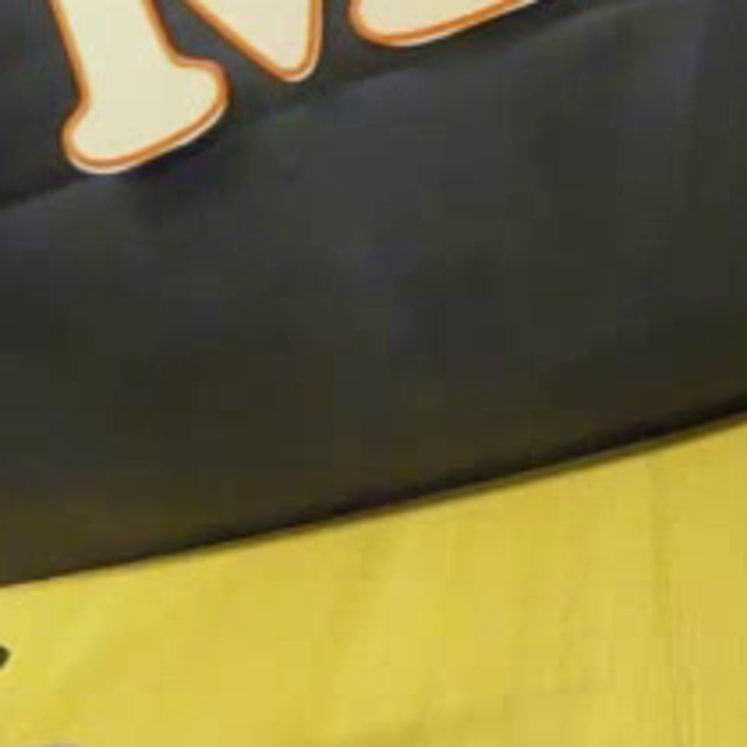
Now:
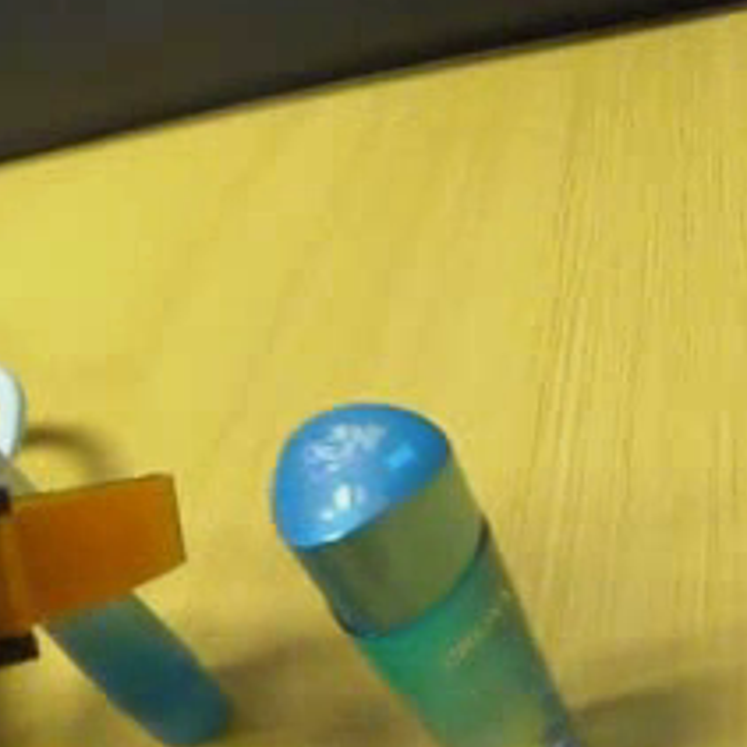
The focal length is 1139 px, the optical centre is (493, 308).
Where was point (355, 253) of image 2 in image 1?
[479, 661]
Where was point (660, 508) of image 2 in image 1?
out of view
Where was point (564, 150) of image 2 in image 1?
[655, 553]
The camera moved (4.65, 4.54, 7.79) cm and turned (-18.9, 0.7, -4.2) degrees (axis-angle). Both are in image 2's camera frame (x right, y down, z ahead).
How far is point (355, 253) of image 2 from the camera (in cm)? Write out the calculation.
Same point in image 1: (479, 661)
Lens distortion: too large to triangulate
Depth by eye ~ 57.9 cm
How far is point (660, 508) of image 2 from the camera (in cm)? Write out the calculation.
Same point in image 1: out of view, so can't triangulate
Depth by eye ~ 37.5 cm
